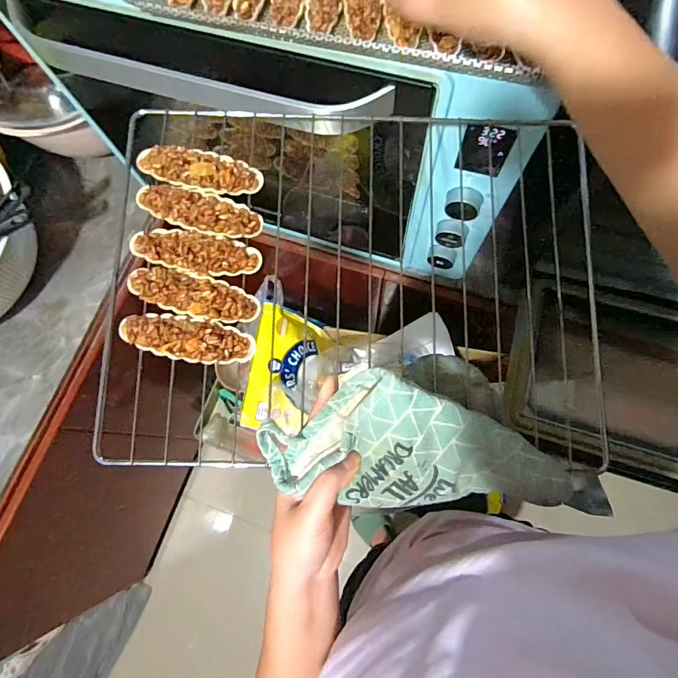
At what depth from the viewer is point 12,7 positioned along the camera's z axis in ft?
1.421

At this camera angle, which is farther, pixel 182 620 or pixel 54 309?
pixel 182 620

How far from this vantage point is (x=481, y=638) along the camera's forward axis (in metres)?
0.239

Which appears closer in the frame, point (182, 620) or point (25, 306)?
point (25, 306)

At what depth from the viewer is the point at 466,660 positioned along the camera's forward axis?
0.235 m

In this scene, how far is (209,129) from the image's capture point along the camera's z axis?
0.664 meters

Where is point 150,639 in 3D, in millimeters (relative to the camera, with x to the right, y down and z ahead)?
(-669, 1067, 1411)

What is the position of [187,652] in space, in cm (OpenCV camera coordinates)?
(-55.7, 114.9, 145.8)

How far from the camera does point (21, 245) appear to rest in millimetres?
692

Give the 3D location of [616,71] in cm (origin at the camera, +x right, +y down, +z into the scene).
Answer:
(16.1, -15.5, 23.0)

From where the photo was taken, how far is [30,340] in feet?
2.498

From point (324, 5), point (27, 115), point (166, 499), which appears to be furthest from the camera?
point (166, 499)

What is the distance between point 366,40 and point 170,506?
149.1cm

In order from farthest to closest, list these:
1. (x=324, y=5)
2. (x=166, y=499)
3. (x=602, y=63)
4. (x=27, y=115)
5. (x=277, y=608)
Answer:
1. (x=166, y=499)
2. (x=27, y=115)
3. (x=324, y=5)
4. (x=277, y=608)
5. (x=602, y=63)

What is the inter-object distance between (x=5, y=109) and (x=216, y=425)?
0.806m

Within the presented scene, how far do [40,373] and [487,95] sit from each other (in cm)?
83.7

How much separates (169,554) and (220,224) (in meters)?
1.529

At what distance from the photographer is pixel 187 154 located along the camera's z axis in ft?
1.073

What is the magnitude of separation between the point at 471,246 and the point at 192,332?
0.440 m

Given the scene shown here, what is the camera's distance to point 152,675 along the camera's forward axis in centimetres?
140.2

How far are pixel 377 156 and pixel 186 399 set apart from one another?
94.5cm

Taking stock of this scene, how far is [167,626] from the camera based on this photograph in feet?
4.732

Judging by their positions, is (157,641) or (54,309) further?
(157,641)
